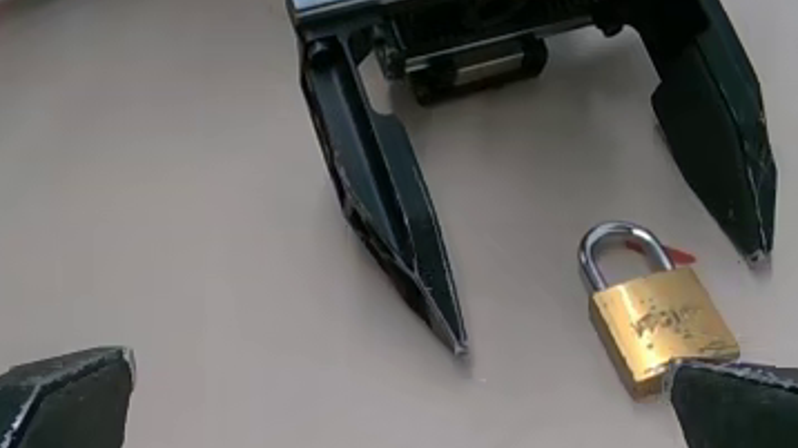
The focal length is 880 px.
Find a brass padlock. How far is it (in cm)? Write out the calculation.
Location: (656, 319)
Opposite edges: (596, 327), (696, 277)
Span in the image = sqrt((696 - 596)**2 + (327 - 277)**2) = 112 px
True span ~ 2.4 cm
Distance = focal length * true span / span in the image = 880 * 2.4 / 112 = 18.9 cm
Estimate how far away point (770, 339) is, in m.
0.179
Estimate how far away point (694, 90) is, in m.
0.200
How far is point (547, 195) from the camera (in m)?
0.204
